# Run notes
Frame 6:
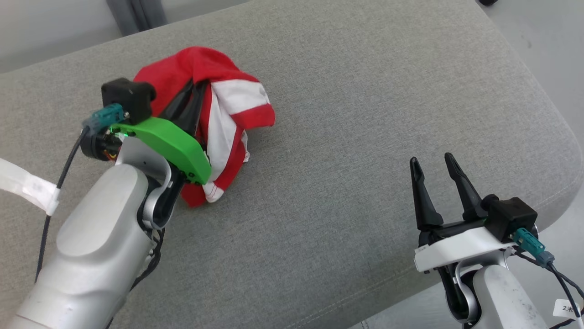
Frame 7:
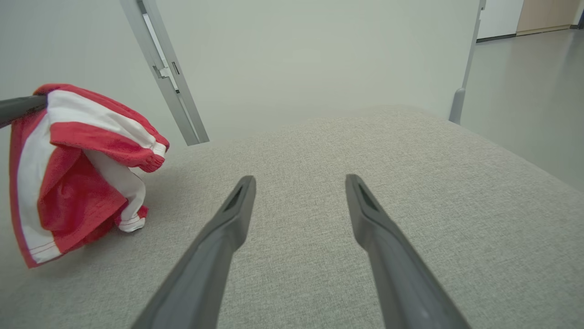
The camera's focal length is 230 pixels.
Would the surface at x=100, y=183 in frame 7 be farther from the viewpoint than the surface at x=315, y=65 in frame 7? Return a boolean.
False
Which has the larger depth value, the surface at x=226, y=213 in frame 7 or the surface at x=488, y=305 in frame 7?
The surface at x=488, y=305 in frame 7.
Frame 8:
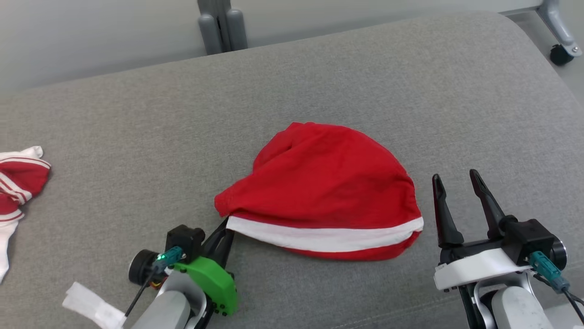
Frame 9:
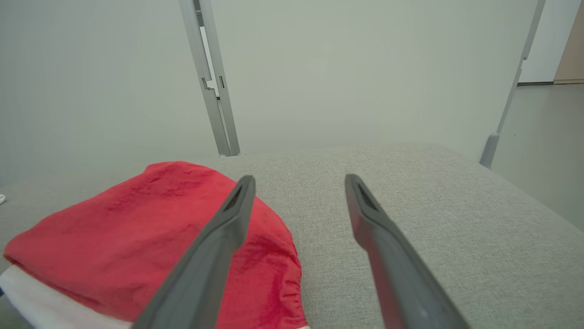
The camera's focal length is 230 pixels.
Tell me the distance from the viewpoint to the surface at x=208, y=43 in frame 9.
64.3 centimetres.
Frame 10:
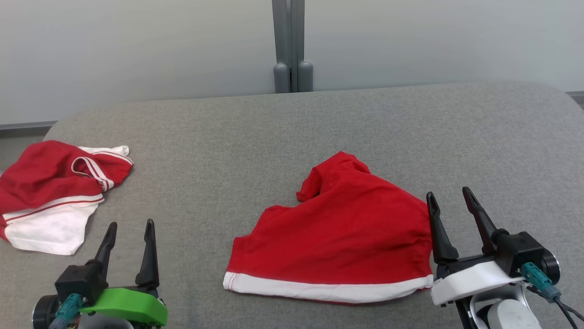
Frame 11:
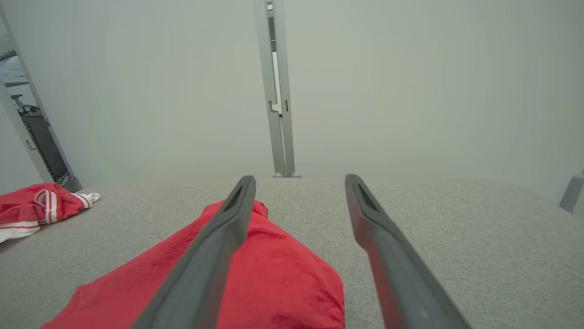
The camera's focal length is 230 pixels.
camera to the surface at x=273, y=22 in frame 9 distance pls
62.2 centimetres.
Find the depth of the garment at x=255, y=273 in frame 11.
18.6 centimetres.
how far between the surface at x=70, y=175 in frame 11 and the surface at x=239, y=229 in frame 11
136.1 centimetres.
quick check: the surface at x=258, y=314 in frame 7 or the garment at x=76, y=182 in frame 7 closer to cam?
The surface at x=258, y=314 in frame 7.
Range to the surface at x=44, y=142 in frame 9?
74.7 centimetres.
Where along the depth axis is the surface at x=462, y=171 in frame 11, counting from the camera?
72.4 centimetres.
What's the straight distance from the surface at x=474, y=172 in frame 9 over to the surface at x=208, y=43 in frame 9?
71.2 centimetres.
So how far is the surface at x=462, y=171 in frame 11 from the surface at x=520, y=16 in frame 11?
44.2 centimetres.
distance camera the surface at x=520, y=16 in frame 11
54.8 centimetres.
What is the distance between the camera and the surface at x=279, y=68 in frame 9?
67.8 centimetres.
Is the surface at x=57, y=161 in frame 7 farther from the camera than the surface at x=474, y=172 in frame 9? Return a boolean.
False
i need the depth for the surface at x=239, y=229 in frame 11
8.5 centimetres.
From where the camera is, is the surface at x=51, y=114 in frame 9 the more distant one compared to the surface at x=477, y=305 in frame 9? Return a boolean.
True
